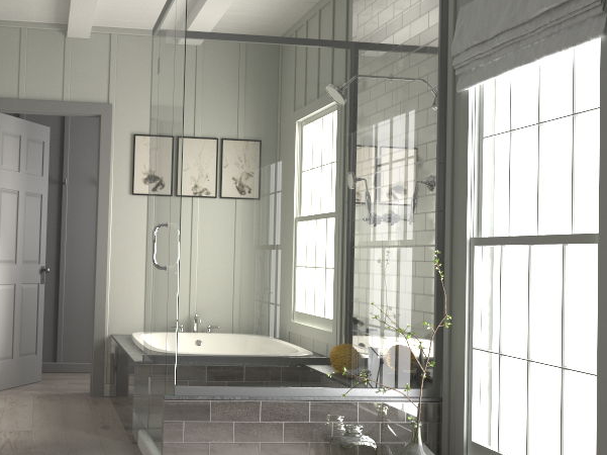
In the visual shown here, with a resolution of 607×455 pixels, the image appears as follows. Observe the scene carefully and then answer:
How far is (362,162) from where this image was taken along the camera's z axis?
410 cm

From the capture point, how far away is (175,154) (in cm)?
405

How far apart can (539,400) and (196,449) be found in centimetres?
140

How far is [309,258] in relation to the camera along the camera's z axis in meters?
4.01

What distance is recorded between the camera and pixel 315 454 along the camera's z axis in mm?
3952

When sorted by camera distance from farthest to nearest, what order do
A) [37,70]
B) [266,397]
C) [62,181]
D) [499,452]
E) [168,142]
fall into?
1. [62,181]
2. [37,70]
3. [168,142]
4. [266,397]
5. [499,452]

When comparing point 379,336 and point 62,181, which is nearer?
point 379,336

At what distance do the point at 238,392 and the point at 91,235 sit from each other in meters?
4.29

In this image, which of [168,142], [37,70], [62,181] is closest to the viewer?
[168,142]

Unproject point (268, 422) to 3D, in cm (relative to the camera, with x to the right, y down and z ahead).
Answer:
(-16, 84, 389)

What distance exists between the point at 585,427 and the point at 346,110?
1.68 meters

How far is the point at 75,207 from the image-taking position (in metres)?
7.78

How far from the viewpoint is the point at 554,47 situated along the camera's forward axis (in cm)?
328

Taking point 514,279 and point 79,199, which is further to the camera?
point 79,199

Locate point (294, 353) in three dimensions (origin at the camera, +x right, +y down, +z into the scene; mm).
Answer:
(-44, 554, 3981)

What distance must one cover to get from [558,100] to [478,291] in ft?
2.89

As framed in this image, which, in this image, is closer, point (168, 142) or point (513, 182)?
point (513, 182)

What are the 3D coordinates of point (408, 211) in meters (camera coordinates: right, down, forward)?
(0.47, -0.07, 4.15)

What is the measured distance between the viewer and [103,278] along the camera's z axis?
21.4 feet

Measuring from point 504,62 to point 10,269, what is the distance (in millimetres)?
4362

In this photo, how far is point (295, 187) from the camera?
158 inches

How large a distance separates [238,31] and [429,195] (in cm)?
114

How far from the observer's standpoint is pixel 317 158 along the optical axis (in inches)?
159
